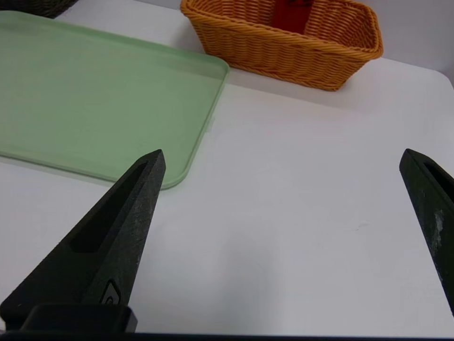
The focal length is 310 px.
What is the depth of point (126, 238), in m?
0.083
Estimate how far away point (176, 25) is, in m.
0.553
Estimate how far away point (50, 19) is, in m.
0.479
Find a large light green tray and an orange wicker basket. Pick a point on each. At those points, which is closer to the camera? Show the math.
Large light green tray: pixel (74, 96), depth: about 39.2 cm
Orange wicker basket: pixel (312, 59), depth: about 44.0 cm
Depths: 39.2 < 44.0
Answer: large light green tray
